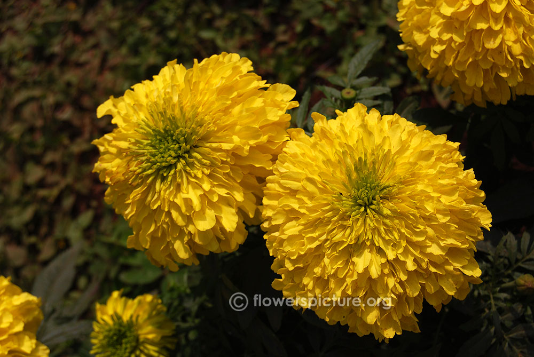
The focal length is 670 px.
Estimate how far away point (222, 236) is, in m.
0.253
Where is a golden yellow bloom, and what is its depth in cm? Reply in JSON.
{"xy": [372, 220], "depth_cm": 24.0}
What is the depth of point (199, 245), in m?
0.261
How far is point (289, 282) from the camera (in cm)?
24.6
